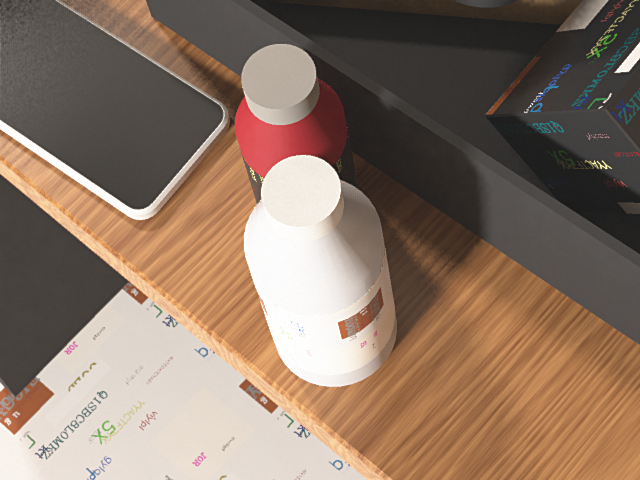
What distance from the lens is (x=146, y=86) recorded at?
32.28 inches

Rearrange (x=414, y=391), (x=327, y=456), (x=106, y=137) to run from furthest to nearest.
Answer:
(x=327, y=456) > (x=106, y=137) > (x=414, y=391)

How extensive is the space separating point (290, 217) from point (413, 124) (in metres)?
0.11

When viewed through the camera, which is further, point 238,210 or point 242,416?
point 242,416

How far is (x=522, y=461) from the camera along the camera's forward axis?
2.401ft

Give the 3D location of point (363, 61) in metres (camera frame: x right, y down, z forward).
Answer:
(0.021, -0.085, 0.820)

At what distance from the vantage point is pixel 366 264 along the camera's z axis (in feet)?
2.20

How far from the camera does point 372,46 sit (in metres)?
0.82

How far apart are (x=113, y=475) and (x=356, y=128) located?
97.5 centimetres

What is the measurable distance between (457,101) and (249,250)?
0.567 ft

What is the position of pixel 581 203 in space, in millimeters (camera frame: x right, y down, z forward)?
(115, -16, 757)

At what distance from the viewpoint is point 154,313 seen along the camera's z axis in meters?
1.75

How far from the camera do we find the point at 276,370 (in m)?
0.76

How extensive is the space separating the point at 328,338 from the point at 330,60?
4.81 inches

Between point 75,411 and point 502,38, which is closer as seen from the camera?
point 502,38

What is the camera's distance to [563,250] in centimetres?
72.3

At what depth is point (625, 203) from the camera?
727 mm

